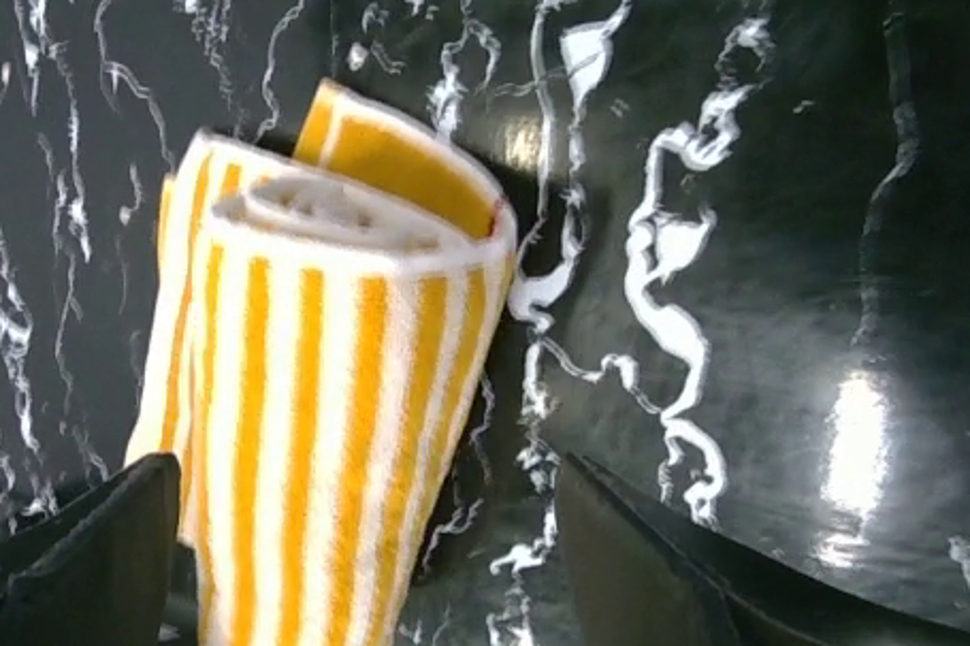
Prompt: How far ahead, along the approach direction, is the striped towel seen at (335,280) from the gripper fingers, in mm? Roughly is fine.
Response: 75

Prompt: Tell me the sideways offset of the striped towel relative to the end effector. Answer in mm. Roughly is fine.
Response: 8 left

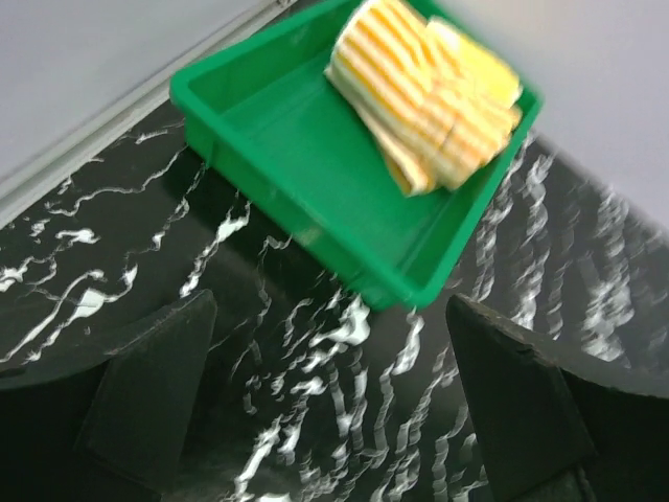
Prompt: How far ahead, along the approach direction, is the striped towel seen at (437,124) from the gripper fingers, in mm? Roughly is fine.
Response: 249

Prompt: Tell me the sideways offset of the striped towel relative to the end effector. Answer in mm. Roughly is fine.
Response: 93 right

